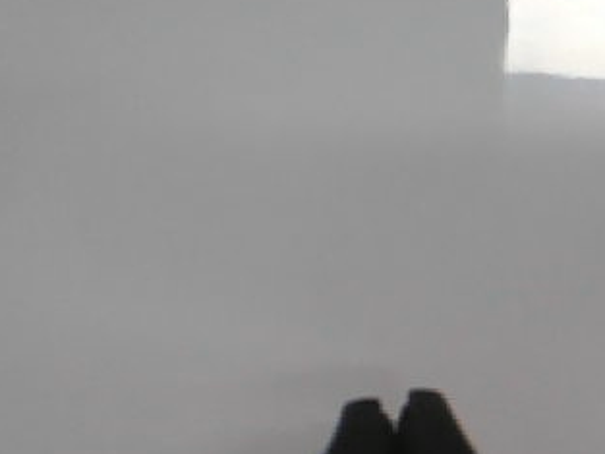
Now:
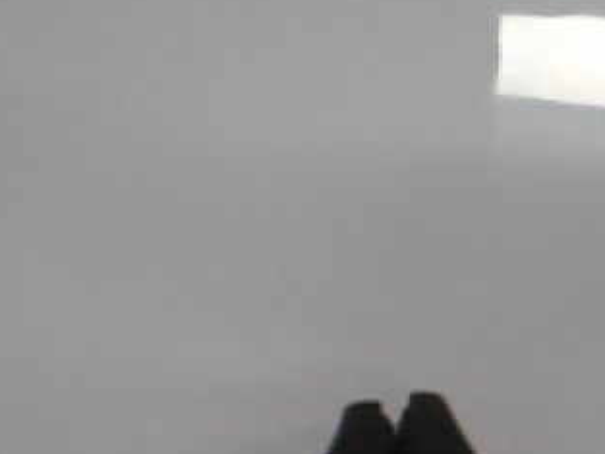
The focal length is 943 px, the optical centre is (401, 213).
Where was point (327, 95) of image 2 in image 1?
[336, 62]
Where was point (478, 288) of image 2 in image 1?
[489, 255]
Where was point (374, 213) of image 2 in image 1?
[384, 180]
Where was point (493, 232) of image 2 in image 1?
[504, 199]
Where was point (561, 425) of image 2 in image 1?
[573, 390]
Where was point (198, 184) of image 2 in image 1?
[207, 152]
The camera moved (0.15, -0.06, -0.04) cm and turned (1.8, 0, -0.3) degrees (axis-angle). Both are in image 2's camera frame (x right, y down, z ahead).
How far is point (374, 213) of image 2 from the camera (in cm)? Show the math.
Match in image 1: (384, 180)
Lens distortion: small
Without the rotation = (384, 180) rotated by (-1.8, 0, 0.3) degrees = (384, 210)
Disparity in x = 384 - 374 = 10 px
Pixels from centre = 384 - 401 = -17 px
Depth = (focal length * move right - pixels from centre * move ahead) / disparity = (943 * 0.15 - (-17) * (-0.04)) / 10 = (141.45 - 0.68) / 10 = 140.77 / 10 = 14.1 cm
